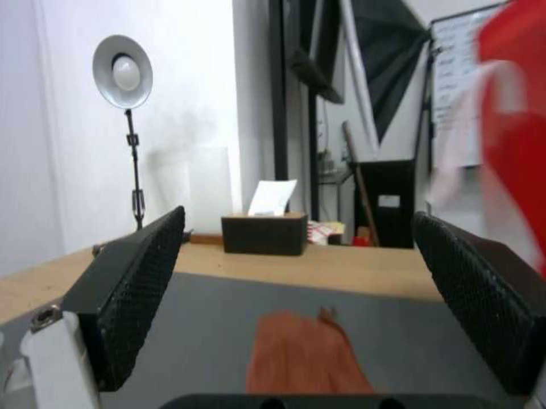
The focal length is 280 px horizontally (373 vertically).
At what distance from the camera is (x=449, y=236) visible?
9.8 centimetres

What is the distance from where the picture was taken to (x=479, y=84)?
26.2 cm

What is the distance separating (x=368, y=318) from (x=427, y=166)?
2.408 meters

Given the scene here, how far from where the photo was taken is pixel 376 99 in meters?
1.278

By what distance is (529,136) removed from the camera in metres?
0.245

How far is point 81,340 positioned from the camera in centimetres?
6.6

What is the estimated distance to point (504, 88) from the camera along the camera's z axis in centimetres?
25.6

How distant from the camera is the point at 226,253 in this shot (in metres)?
0.813

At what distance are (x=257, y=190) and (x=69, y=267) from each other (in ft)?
1.815

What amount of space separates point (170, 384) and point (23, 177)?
1.179 metres

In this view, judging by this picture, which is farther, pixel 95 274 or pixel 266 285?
pixel 266 285

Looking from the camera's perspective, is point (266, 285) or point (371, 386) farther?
point (266, 285)

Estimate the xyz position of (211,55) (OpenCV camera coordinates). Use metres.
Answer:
(-0.194, -0.352, 0.865)

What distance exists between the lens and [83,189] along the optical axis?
3.819ft

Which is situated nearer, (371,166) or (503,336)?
(503,336)

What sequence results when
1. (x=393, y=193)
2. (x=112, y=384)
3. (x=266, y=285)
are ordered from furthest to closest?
(x=393, y=193) > (x=266, y=285) > (x=112, y=384)

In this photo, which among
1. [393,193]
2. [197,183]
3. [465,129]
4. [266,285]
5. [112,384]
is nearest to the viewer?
[112,384]

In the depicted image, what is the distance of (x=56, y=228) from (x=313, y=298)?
1.218 meters

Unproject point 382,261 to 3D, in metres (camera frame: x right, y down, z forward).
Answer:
(0.262, 0.101, 0.664)

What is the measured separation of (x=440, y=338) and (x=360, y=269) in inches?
9.80

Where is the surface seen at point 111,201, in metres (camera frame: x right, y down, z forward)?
(-0.657, -0.013, 1.119)

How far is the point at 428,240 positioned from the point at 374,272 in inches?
21.03

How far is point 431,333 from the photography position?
0.398 m
